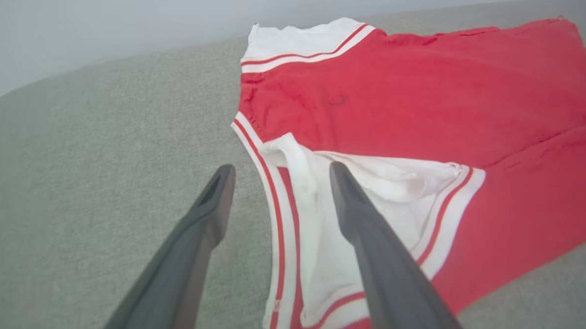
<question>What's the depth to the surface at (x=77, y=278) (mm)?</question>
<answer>159 millimeters</answer>
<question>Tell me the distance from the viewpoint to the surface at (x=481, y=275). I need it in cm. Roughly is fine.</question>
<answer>15 centimeters</answer>
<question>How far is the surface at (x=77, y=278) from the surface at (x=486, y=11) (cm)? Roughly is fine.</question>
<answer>56 centimeters</answer>
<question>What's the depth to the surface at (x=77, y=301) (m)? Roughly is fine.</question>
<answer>0.15 meters</answer>
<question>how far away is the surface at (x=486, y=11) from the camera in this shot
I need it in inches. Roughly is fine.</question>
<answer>13 inches</answer>
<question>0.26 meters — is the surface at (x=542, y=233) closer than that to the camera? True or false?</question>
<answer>True</answer>
